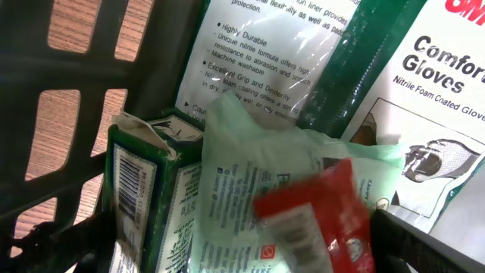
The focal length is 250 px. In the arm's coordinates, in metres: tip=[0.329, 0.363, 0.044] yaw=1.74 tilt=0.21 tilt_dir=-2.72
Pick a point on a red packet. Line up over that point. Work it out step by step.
Red packet: at (322, 220)
Where the gripper would land: (241, 224)
Gap right in the picture ≈ 0.025 m
Gap up in the picture ≈ 0.015 m
Picture right, in the arm's axes = (cos(yaw), sin(yaw)) = (cos(1.74), sin(1.74)) = (-0.168, 0.986)
Picture up, in the arm's axes = (-sin(yaw), cos(yaw)) = (-0.986, -0.168)
Move = gap right × picture right + gap up × picture up = 0.025 × (-0.168, 0.986) + 0.015 × (-0.986, -0.168) = (-0.019, 0.022) m
New position = tip + move = (0.329, 0.363) + (-0.019, 0.022) = (0.310, 0.385) m
Length of the move = √((-0.019)² + 0.022²) = 0.029 m
Lined up before the move (within 0.02 m)? 0.029 ≥ 0.02, so no
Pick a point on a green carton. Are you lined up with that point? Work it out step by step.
Green carton: at (144, 201)
Where the gripper would land: (241, 224)
Gap right in the picture ≈ -0.027 m
Gap up in the picture ≈ 0.020 m
Picture right, in the arm's axes = (cos(yaw), sin(yaw)) = (cos(1.74), sin(1.74)) = (-0.168, 0.986)
Picture up, in the arm's axes = (-sin(yaw), cos(yaw)) = (-0.986, -0.168)
Move = gap right × picture right + gap up × picture up = -0.027 × (-0.168, 0.986) + 0.020 × (-0.986, -0.168) = (-0.015, -0.030) m
New position = tip + move = (0.329, 0.363) + (-0.015, -0.030) = (0.314, 0.333) m
Length of the move = √((-0.015)² + (-0.030)²) = 0.034 m
Lined up (within 0.02 m)? 0.034 ≥ 0.02, so no
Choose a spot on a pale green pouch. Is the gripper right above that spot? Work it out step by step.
Pale green pouch: at (250, 164)
Where the gripper would land: (241, 224)
Gap right in the picture ≈ 0.003 m
Gap up in the picture ≈ 0.031 m
Picture right, in the arm's axes = (cos(yaw), sin(yaw)) = (cos(1.74), sin(1.74)) = (-0.168, 0.986)
Picture up, in the arm's axes = (-sin(yaw), cos(yaw)) = (-0.986, -0.168)
Move = gap right × picture right + gap up × picture up = 0.003 × (-0.168, 0.986) + 0.031 × (-0.986, -0.168) = (-0.031, -0.002) m
New position = tip + move = (0.329, 0.363) + (-0.031, -0.002) = (0.298, 0.361) m
Length of the move = √((-0.031)² + (-0.002)²) = 0.031 m
Lined up (within 0.02 m)? 0.031 ≥ 0.02, so no
